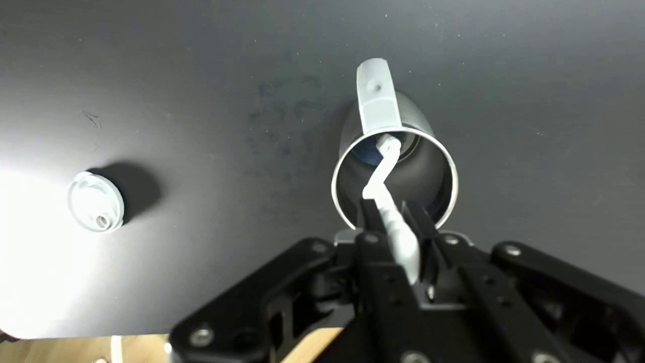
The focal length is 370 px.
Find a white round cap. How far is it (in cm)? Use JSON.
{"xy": [94, 199], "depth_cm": 53.1}
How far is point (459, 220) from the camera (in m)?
0.50
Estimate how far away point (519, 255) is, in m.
0.12
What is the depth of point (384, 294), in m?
0.09
